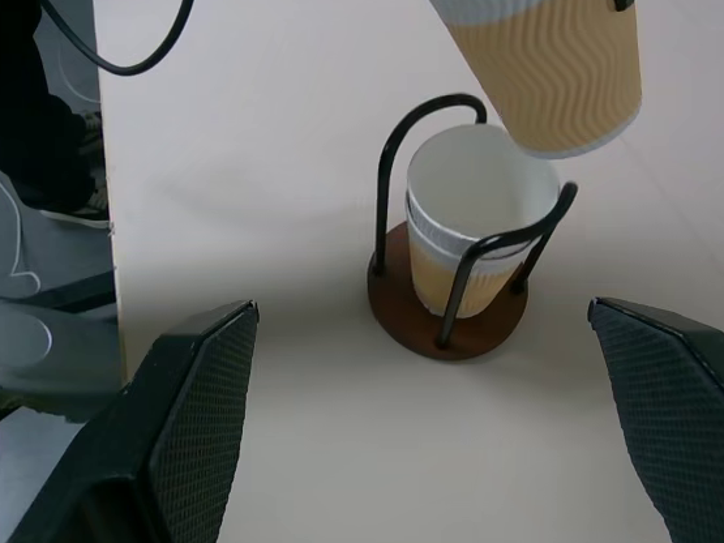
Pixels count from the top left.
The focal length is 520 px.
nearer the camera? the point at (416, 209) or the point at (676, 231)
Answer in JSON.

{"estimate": "point at (416, 209)"}

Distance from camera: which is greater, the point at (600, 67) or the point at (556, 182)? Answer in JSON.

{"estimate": "point at (556, 182)"}

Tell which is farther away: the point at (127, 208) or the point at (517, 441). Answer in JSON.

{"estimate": "point at (127, 208)"}

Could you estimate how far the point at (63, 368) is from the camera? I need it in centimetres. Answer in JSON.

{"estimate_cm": 42.6}

